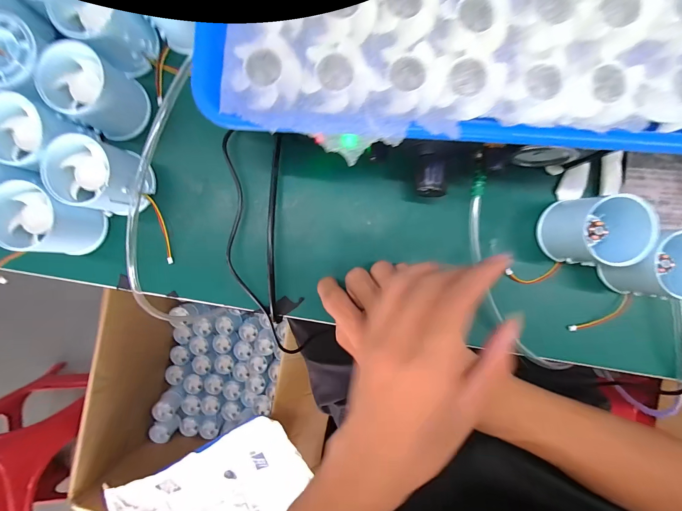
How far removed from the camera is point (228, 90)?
0.18 meters

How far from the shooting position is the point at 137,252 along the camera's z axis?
252 millimetres

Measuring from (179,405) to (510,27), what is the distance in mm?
990

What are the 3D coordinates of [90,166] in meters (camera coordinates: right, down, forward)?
(-0.197, -0.070, 0.242)

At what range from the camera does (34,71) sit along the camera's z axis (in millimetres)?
230

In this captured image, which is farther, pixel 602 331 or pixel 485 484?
pixel 602 331

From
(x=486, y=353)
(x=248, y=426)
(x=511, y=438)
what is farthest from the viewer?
(x=248, y=426)

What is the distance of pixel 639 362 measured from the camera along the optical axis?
275 mm

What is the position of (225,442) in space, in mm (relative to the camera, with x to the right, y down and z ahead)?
(-202, 329, 543)

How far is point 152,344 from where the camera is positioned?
2.485 ft

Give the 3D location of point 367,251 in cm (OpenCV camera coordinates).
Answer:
(2.3, -0.4, 27.1)

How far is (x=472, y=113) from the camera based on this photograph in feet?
0.60

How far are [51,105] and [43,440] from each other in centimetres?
78.4

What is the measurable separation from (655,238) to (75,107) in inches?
17.28

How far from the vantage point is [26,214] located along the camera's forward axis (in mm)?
241

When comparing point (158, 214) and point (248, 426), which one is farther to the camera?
point (248, 426)

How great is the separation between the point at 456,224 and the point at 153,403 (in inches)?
35.19

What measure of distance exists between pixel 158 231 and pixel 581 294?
37.8 cm

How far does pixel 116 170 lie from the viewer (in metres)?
0.23

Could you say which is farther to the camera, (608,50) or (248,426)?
(248,426)

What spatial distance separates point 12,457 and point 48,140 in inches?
29.82

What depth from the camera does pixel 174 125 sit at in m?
0.29

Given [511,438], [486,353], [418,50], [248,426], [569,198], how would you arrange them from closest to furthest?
[486,353] → [418,50] → [511,438] → [569,198] → [248,426]
